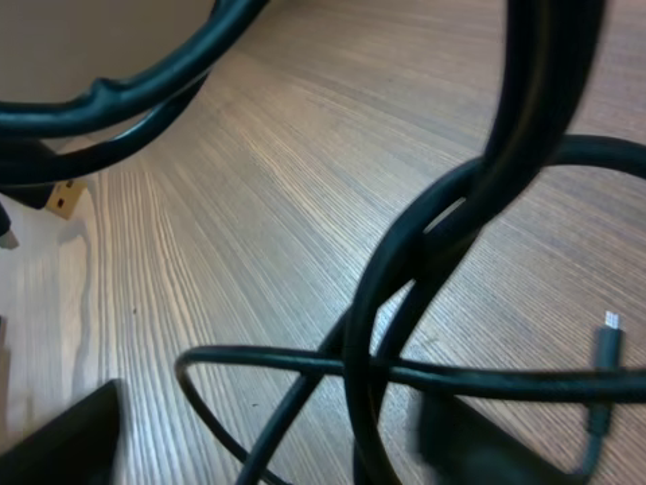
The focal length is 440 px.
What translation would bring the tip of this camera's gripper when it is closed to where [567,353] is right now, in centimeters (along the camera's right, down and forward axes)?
(14.5, 2.7, 16.1)

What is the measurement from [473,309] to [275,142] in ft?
1.005

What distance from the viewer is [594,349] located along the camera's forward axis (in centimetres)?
25.3

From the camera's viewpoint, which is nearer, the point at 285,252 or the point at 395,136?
the point at 285,252

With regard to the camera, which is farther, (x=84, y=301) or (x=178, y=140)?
(x=178, y=140)

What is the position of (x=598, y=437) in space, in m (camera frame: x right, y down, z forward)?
(0.133, 0.095, 0.226)

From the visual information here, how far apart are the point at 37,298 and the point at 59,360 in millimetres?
124

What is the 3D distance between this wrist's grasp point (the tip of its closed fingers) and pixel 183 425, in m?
0.247

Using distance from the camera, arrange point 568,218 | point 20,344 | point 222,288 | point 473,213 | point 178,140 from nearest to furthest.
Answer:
1. point 473,213
2. point 568,218
3. point 222,288
4. point 20,344
5. point 178,140

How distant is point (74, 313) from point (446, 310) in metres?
0.366

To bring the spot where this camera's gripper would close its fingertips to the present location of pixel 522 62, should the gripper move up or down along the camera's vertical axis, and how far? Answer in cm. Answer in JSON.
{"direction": "up", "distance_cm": 5.6}

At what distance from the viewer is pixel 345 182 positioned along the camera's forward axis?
41.5 cm

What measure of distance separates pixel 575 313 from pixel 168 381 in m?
0.283

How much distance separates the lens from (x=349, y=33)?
62.6 cm

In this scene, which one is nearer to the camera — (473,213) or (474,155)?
(473,213)

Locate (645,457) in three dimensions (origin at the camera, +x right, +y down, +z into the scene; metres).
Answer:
(0.147, 0.099, 0.216)

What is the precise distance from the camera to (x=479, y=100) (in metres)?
0.427

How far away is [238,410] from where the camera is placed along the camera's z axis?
29.7cm

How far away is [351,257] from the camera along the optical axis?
352 millimetres

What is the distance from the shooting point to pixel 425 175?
385 millimetres

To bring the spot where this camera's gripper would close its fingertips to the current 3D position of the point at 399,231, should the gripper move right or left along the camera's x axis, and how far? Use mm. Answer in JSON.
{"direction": "right", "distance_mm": 24}

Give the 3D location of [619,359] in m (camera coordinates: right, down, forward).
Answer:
(0.155, 0.061, 0.246)

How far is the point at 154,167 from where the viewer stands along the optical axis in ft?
1.883

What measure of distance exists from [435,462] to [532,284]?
0.230 m

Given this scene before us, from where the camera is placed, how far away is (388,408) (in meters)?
0.266

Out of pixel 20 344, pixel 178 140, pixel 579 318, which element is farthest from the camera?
pixel 178 140

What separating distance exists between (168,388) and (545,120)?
0.334m
